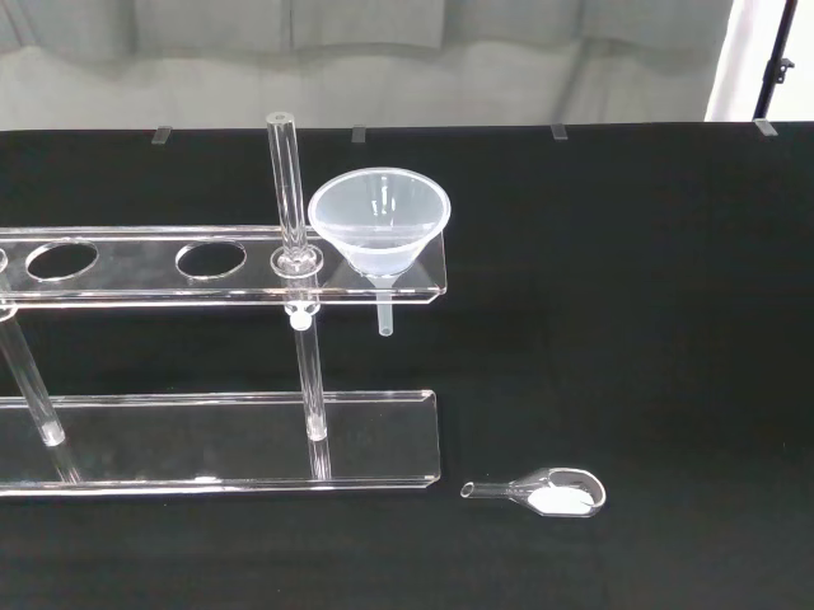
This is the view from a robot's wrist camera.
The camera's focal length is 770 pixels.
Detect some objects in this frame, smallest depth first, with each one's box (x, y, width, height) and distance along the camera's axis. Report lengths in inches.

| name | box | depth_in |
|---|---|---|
| clear glass tube | [267, 112, 41, 147] | 18.2 |
| clear plastic funnel | [308, 168, 142, 109] | 20.5 |
| clear glass tube | [295, 316, 32, 125] | 22.0 |
| clear glass tube | [0, 309, 65, 137] | 22.4 |
| clear acrylic rack | [0, 113, 446, 383] | 24.6 |
| black metal stand | [753, 0, 44, 119] | 46.5 |

